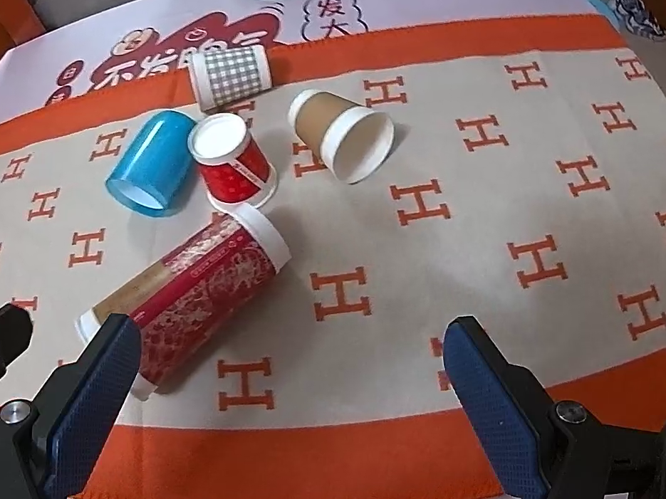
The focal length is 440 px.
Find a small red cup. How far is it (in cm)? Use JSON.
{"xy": [236, 166], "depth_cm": 38.8}
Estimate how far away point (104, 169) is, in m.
0.52
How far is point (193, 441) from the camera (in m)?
0.32
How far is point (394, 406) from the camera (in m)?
0.31
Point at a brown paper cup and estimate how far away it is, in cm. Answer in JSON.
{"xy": [341, 134], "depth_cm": 37.3}
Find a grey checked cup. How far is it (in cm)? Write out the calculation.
Location: (232, 77)
Edges: (190, 84), (269, 64)
Apparent span = √((269 − 190)² + (84 − 64)²) = 81 px
True span ≈ 9.2 cm
Depth = focal length × true span ÷ apparent span = 440 × 9.2 ÷ 81 = 50.0 cm
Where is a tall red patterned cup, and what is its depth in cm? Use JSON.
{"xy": [195, 294], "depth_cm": 31.9}
